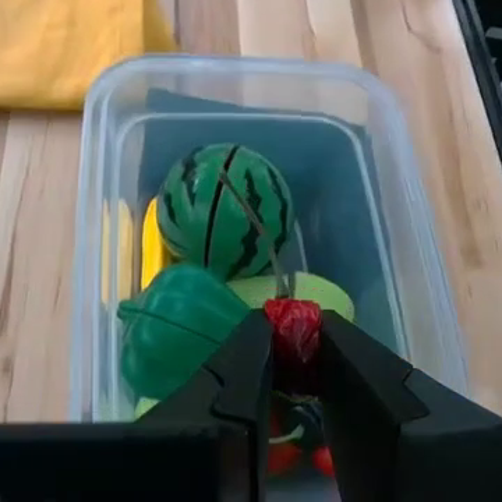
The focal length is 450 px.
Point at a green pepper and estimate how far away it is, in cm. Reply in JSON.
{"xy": [176, 332], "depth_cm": 14.1}
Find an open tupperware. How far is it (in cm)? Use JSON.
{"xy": [396, 209], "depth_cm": 17.7}
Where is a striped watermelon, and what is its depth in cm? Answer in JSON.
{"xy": [225, 209], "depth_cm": 18.1}
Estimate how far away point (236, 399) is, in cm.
6.3
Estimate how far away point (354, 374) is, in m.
0.075
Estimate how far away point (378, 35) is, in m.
0.338
